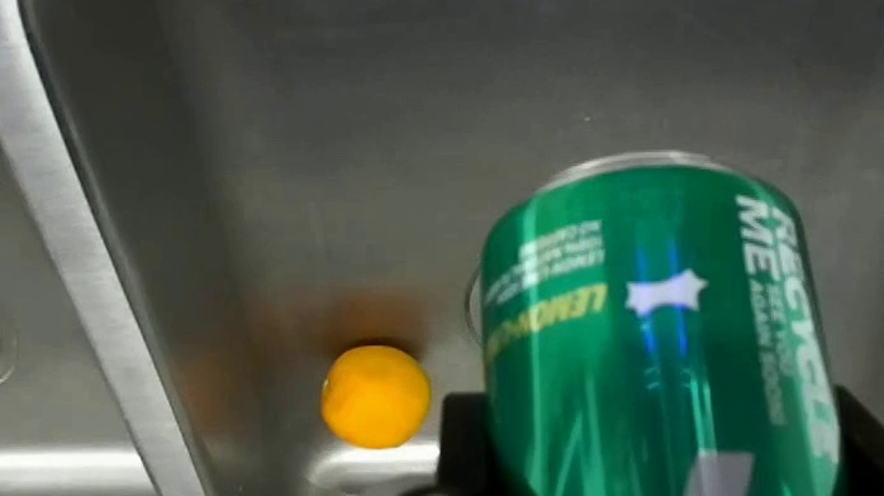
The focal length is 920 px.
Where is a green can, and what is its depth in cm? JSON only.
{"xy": [655, 359], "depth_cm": 13.1}
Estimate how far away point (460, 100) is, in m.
0.430
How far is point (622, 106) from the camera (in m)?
0.433
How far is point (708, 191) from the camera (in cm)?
14.3
